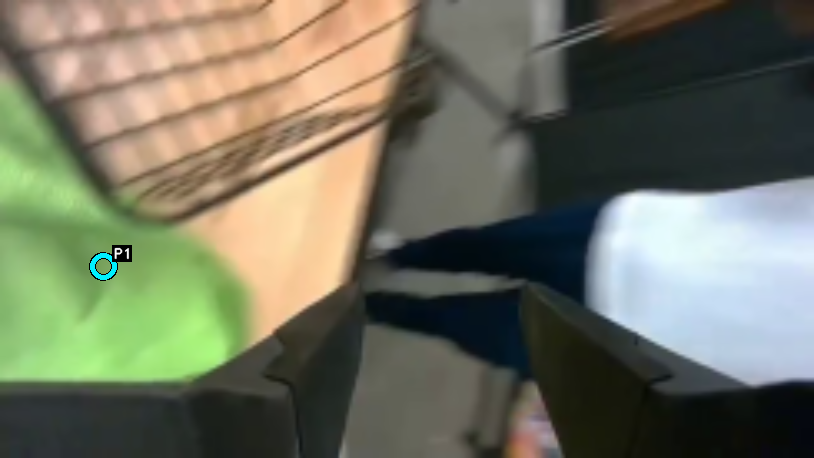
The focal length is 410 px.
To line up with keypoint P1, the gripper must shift left.
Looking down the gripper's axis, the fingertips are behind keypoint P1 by 0.132 m.
